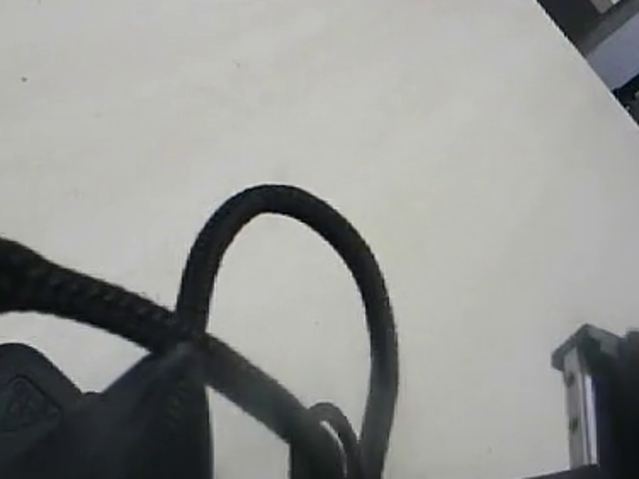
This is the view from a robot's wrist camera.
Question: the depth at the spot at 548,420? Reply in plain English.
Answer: The spot at 548,420 sits 540 mm from the camera.

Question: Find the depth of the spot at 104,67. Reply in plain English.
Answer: In camera coordinates, the spot at 104,67 has a depth of 461 mm.

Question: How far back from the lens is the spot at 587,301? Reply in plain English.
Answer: The camera sees the spot at 587,301 at a depth of 650 mm.

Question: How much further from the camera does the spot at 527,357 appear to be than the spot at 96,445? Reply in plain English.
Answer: Relative to the camera, the spot at 527,357 is deeper than the spot at 96,445 by 471 mm.

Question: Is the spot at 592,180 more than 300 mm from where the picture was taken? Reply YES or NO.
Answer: YES

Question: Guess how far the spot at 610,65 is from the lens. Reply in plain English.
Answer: In this image, the depth of the spot at 610,65 is roughly 1131 mm.

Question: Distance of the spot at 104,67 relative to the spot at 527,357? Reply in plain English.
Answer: Going straight from the spot at 527,357 to the spot at 104,67 covers 325 mm.

